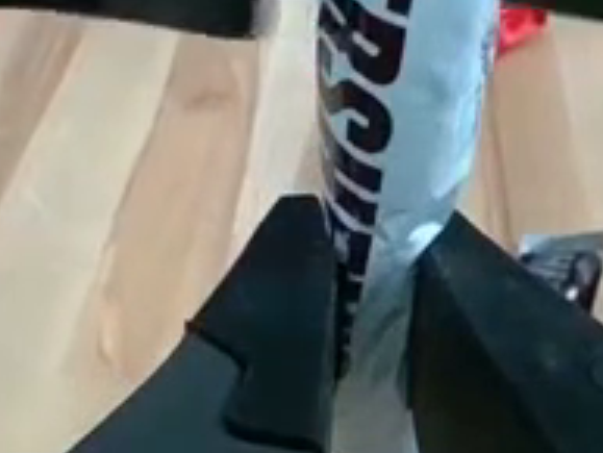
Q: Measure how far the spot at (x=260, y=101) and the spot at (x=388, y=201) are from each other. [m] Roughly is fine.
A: 0.34
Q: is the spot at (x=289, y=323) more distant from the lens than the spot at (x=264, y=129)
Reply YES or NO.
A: NO
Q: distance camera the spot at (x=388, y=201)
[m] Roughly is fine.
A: 0.09
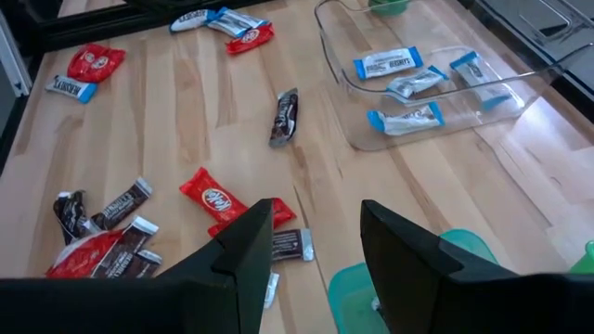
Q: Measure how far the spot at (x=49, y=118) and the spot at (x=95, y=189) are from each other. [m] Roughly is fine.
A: 0.17
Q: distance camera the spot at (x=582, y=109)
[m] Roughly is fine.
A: 0.36
